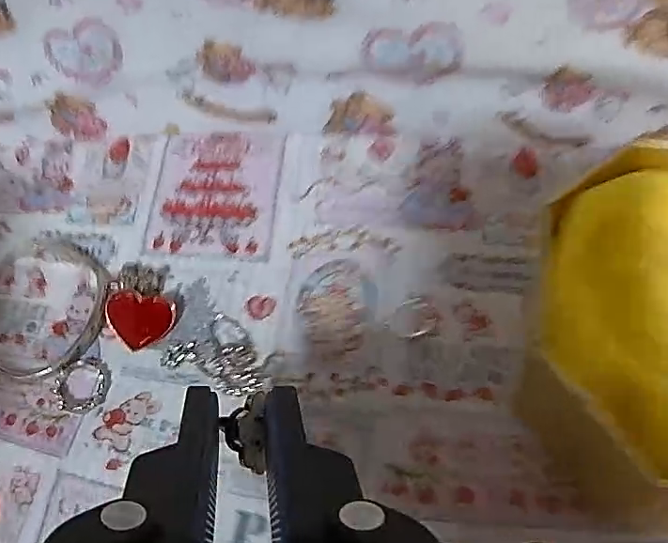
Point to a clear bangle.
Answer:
[53,308]

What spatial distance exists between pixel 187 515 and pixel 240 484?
0.309 feet

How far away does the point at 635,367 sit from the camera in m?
0.138

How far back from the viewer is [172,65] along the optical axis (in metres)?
0.216

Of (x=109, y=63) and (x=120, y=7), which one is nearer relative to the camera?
(x=120, y=7)

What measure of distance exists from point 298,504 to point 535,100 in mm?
182

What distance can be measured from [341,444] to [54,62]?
193 mm

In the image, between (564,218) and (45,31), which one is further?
(45,31)

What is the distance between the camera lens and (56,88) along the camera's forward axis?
22.8 cm

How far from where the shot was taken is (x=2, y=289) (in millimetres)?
221

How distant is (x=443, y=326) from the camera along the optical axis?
0.194 meters

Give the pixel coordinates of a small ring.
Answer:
(83, 385)

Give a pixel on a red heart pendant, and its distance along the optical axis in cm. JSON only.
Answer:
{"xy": [139, 319], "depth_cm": 20.4}

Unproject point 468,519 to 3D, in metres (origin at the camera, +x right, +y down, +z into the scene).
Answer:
(0.041, 0.071, 0.154)

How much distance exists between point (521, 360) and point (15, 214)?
0.228 meters

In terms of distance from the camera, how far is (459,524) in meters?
0.153

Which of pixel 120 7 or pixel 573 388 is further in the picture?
pixel 120 7

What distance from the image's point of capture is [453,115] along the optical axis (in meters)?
0.221

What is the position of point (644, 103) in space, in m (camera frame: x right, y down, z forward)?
(0.126, -0.064, 0.200)

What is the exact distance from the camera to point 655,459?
12.4cm
